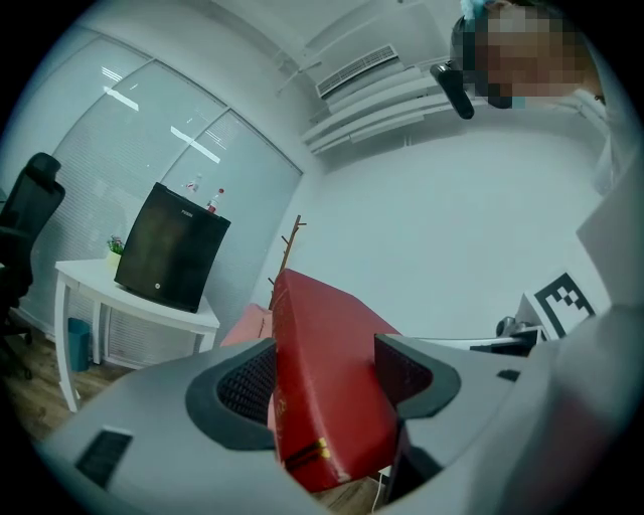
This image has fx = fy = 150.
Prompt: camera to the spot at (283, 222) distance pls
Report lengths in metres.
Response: 1.513 m

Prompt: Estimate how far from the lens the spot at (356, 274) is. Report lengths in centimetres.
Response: 105.0 cm

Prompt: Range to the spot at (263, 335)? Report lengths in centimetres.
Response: 80.2 cm

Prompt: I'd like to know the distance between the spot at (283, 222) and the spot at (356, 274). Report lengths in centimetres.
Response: 93.5 cm

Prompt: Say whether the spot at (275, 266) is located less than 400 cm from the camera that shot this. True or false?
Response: True

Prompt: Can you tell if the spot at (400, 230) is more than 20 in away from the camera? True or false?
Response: True

